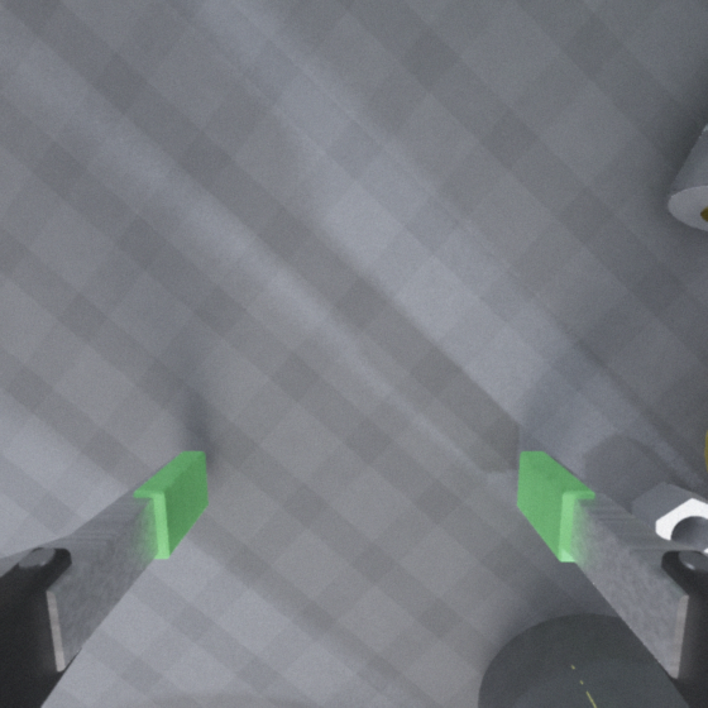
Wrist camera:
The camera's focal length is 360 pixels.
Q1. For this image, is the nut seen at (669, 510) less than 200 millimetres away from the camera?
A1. Yes

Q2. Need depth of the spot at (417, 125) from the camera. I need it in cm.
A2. 9.8 centimetres

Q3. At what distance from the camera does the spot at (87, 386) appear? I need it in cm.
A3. 11.2 centimetres

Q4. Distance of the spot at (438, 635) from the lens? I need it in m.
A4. 0.121 metres

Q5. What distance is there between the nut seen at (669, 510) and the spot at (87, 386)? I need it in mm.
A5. 174 millimetres

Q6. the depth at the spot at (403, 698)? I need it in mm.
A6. 126 millimetres

